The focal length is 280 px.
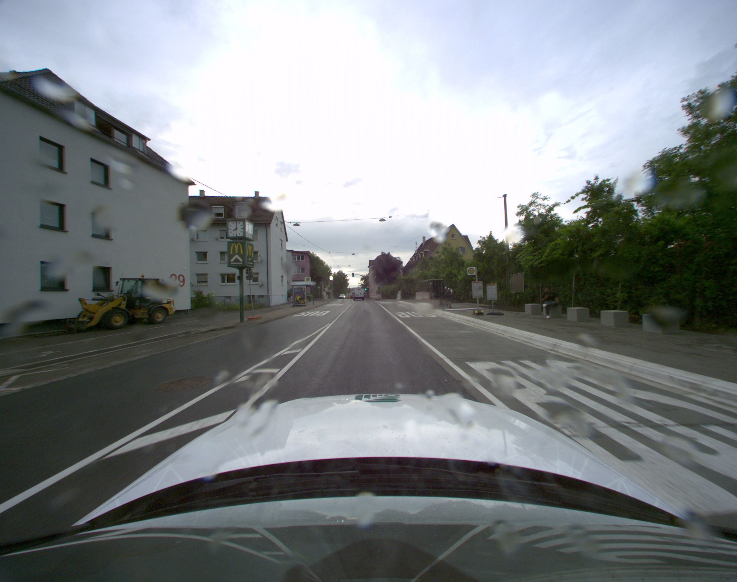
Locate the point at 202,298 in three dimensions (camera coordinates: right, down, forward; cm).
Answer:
(-1628, 83, 2624)

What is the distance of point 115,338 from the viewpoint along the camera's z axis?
11.1m

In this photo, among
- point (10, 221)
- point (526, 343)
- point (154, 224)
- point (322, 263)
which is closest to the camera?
point (526, 343)

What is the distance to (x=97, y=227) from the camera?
1478 centimetres

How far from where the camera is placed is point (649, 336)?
727cm

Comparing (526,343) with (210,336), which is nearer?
(526,343)

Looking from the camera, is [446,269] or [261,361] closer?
[261,361]

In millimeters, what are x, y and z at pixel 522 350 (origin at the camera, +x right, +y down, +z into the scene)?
(3712, 1508, 6892)

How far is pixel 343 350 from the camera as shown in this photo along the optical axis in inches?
296

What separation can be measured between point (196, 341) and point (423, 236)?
63.2m

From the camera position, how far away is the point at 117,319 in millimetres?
13509

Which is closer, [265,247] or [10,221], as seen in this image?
[10,221]

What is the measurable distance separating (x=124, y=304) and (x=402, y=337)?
1476 cm

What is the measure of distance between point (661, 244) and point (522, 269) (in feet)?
29.4

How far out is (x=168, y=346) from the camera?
9135mm

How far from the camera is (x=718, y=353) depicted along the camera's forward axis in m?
5.36

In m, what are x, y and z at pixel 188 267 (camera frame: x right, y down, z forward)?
(-13.98, -1.66, 20.85)

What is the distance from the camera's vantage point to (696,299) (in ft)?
26.0

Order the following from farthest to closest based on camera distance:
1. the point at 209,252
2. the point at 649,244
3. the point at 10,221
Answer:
the point at 209,252, the point at 10,221, the point at 649,244

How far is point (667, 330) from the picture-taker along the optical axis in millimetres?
7586

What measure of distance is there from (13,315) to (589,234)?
24.8m

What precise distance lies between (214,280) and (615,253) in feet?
118

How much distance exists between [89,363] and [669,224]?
60.1 feet
